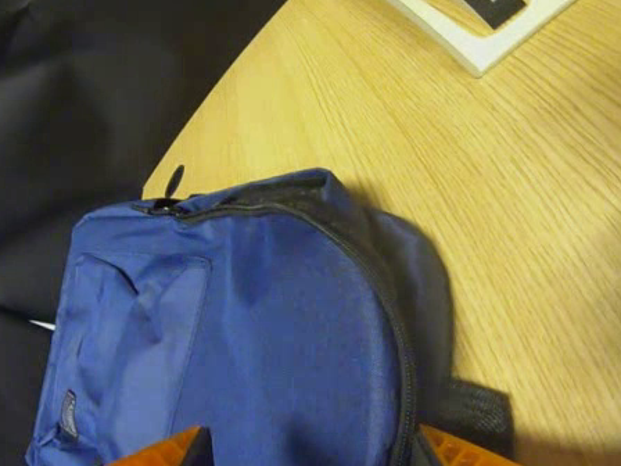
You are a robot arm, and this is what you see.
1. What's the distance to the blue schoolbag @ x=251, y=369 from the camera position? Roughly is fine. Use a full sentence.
The scene depth at the blue schoolbag @ x=251, y=369 is 21 cm.
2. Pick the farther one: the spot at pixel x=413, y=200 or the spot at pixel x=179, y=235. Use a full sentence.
Of the pair the spot at pixel x=413, y=200 and the spot at pixel x=179, y=235, the one farther out is the spot at pixel x=179, y=235.
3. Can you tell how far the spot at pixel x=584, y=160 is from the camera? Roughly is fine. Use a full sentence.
The spot at pixel x=584, y=160 sits 17 cm from the camera.
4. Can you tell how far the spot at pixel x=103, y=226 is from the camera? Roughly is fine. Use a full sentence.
From the lens, the spot at pixel x=103, y=226 is about 40 cm away.
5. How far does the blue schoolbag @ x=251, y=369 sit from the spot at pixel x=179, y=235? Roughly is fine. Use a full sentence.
In the real scene, the spot at pixel x=179, y=235 and the blue schoolbag @ x=251, y=369 are separated by 16 cm, point to point.
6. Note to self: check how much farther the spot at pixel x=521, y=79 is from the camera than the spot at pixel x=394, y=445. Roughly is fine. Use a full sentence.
The extra depth of the spot at pixel x=521, y=79 over the spot at pixel x=394, y=445 is 7 cm.
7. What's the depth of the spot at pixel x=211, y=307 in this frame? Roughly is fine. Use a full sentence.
The spot at pixel x=211, y=307 appears at a camera distance of 27 cm.
